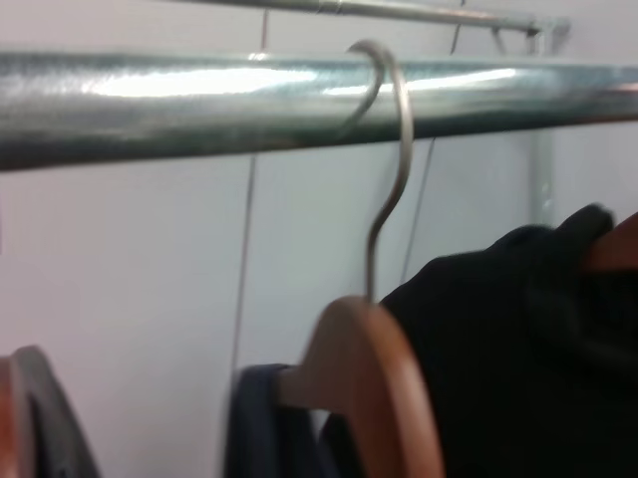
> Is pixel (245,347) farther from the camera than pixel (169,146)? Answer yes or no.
Yes
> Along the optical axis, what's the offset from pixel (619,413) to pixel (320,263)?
Pixel (320,263) sits 709 mm further back.
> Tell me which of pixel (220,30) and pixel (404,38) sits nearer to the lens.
The nearer one is pixel (220,30).
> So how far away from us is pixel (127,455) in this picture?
Close to 1054 mm.
